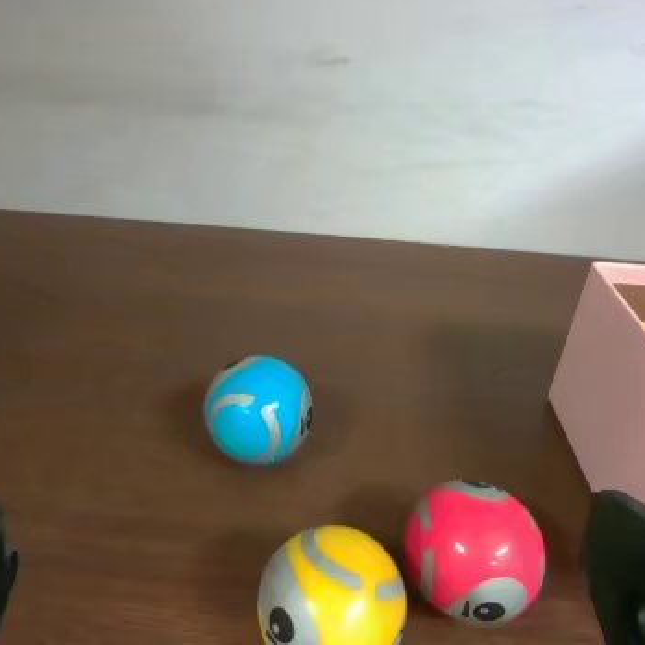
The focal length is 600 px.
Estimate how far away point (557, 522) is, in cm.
31.8
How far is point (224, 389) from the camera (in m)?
0.322
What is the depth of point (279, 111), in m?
0.585
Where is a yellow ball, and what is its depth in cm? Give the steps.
Position in the image: (331, 601)
Endpoints: (261, 584), (401, 584)
Size in the image = 401 - 261 = 140 px
Actual size ≈ 5.5 cm
Depth = focal length × actual size / size in the image = 600 × 5.5 / 140 = 23.6 cm
